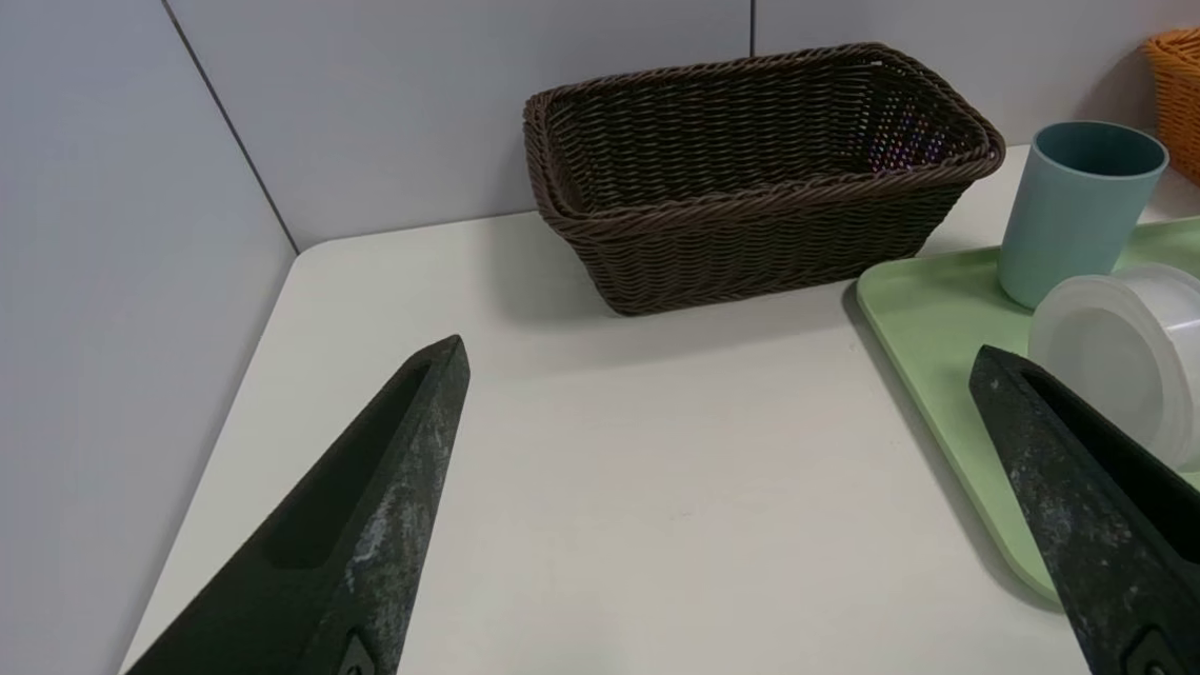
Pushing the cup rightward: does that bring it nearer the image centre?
No.
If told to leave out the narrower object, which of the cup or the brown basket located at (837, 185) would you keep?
The brown basket.
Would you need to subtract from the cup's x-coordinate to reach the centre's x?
Yes.
